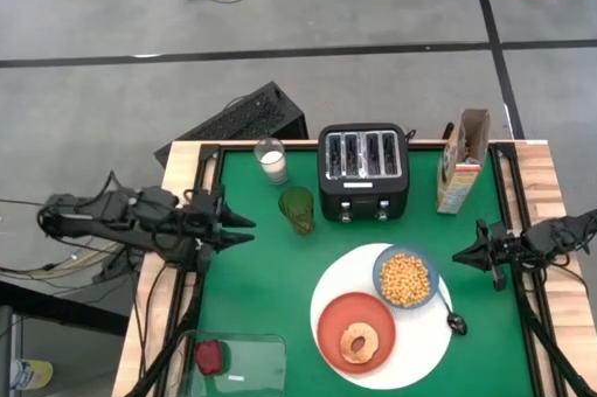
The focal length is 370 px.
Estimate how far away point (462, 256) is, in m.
0.874
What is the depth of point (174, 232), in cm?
72.2
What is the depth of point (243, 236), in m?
0.758
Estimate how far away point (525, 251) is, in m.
0.839
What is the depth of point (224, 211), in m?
0.757
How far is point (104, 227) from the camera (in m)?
0.862
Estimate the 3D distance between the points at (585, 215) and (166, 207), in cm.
89.9
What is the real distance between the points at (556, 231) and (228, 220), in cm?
68.4
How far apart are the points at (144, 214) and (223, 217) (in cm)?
16.9
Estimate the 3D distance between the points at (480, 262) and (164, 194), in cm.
68.7
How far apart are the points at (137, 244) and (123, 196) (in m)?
0.222
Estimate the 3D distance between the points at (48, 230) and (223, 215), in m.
0.390
